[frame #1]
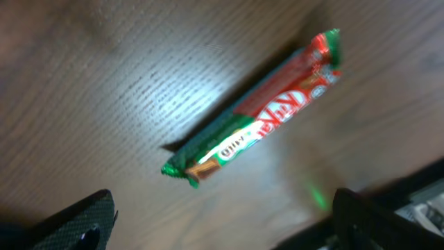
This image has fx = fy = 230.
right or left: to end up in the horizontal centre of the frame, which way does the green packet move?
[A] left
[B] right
[A]
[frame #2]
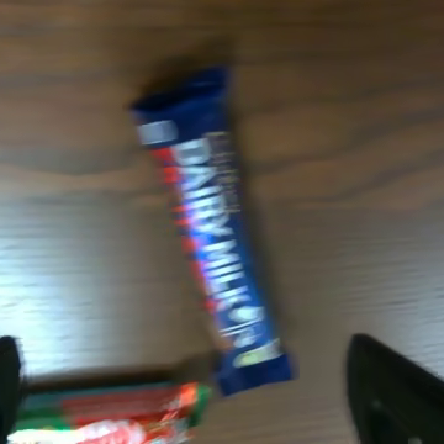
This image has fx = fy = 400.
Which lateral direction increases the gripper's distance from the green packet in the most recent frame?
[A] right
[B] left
[A]
